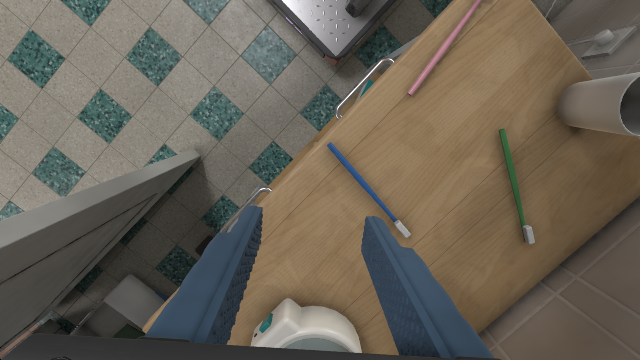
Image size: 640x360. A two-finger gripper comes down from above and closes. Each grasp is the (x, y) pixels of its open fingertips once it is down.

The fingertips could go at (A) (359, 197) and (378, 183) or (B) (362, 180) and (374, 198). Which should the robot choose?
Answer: A

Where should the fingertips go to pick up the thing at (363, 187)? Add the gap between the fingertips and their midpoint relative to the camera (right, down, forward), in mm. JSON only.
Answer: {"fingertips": [[359, 196], [377, 181]], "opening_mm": 32, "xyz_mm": [69, 13, 469]}

